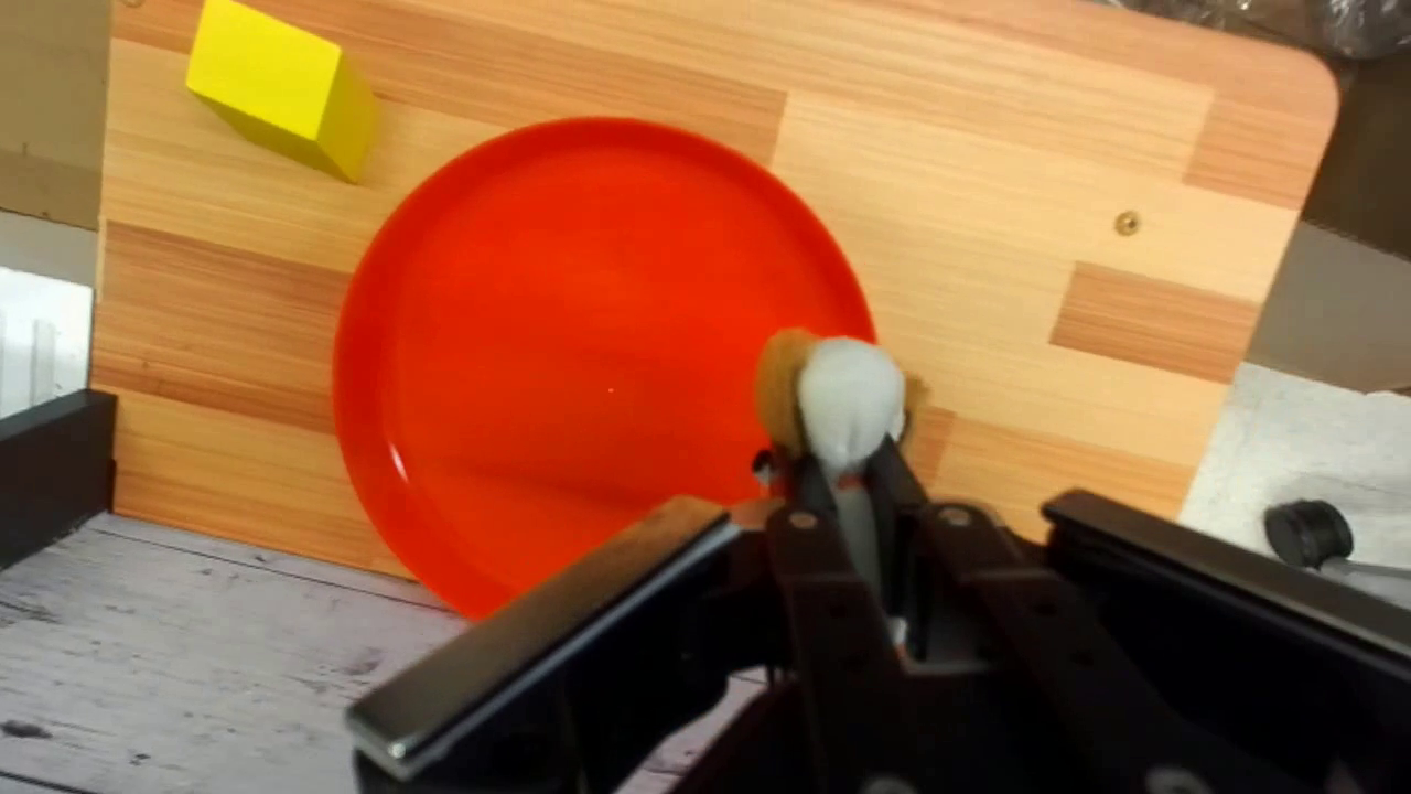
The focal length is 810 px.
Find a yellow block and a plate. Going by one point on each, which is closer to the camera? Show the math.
Yellow block: at (277, 78), depth ~ 23.7 cm
Plate: at (585, 274), depth ~ 28.4 cm
Depths: 23.7 < 28.4
Closer to the camera: yellow block
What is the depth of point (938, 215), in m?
0.279
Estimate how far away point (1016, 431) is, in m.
0.295
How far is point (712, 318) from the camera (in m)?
0.285
